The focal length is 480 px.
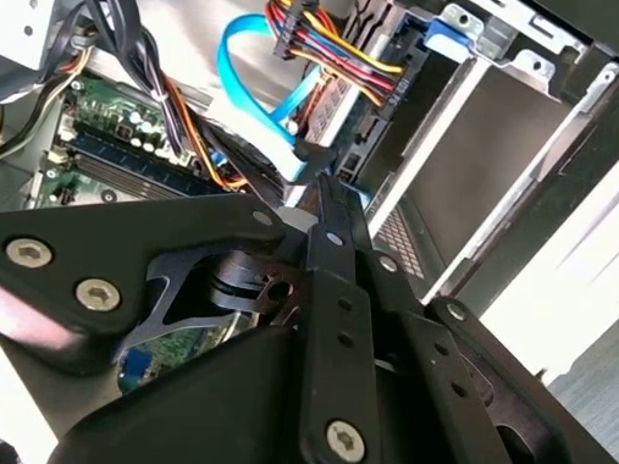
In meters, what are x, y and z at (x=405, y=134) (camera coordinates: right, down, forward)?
(0.042, -0.042, 0.211)

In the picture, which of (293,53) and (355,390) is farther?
(293,53)

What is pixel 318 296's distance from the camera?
0.09 meters

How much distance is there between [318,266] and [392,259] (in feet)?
0.09

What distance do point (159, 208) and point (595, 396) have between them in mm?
2084

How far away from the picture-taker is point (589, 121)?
192 millimetres

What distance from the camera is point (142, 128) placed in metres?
0.34

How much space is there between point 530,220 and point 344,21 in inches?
6.63

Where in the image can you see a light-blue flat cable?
(233, 75)

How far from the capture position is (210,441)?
0.06 meters

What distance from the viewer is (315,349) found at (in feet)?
0.25

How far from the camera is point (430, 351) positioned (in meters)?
0.09

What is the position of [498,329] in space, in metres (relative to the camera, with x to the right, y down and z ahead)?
(0.182, 0.094, 0.468)

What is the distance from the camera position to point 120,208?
91 millimetres

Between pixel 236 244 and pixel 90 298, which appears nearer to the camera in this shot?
pixel 90 298

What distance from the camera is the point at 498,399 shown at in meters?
0.10

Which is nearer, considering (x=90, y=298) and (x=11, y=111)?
(x=90, y=298)

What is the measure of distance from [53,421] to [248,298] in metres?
0.06
